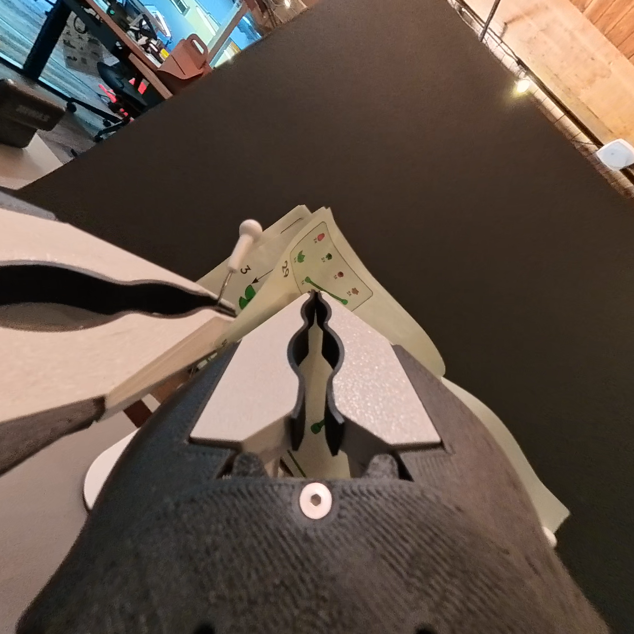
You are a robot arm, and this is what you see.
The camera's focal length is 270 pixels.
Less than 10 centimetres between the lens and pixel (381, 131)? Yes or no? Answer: no
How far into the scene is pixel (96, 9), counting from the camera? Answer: The image puts pixel (96, 9) at a depth of 150.1 centimetres.
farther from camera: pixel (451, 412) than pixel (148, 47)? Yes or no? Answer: no
